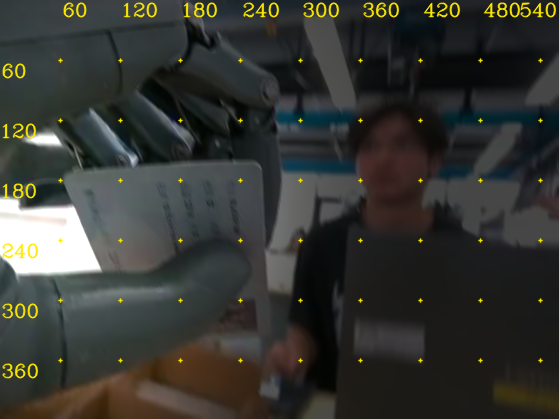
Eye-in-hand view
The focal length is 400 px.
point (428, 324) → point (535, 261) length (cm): 10
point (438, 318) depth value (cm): 35
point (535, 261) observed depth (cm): 33
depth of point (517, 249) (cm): 34
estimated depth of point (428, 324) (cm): 35
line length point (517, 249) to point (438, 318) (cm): 8
